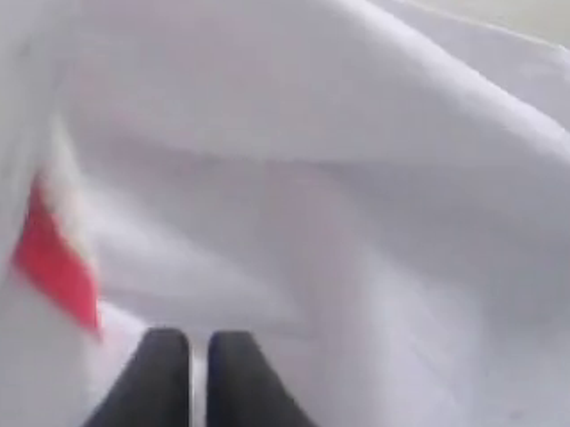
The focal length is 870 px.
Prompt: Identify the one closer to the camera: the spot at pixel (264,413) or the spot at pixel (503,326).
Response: The spot at pixel (264,413)

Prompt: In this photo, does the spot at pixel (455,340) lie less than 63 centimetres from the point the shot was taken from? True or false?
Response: True

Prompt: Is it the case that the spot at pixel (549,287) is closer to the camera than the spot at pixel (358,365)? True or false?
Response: False

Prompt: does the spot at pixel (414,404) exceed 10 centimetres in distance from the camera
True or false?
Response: True

